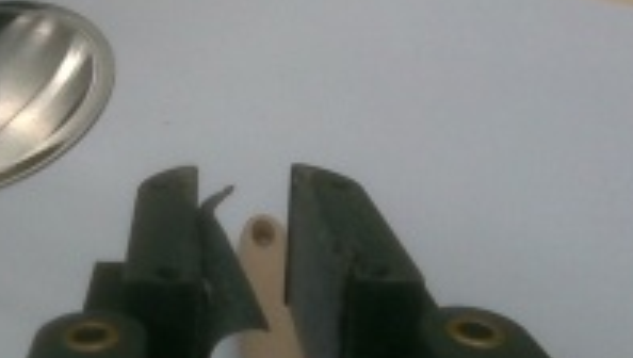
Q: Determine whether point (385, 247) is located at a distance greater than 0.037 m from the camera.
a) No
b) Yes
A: b) Yes
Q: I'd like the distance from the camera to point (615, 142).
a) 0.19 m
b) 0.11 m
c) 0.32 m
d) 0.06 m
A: c) 0.32 m
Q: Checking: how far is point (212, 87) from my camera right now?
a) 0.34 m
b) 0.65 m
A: a) 0.34 m
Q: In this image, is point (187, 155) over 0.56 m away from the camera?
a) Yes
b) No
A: b) No
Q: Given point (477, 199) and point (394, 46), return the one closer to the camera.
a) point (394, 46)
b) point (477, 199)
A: b) point (477, 199)
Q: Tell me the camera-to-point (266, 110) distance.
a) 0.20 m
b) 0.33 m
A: b) 0.33 m
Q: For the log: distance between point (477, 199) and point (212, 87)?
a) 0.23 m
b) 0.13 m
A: b) 0.13 m
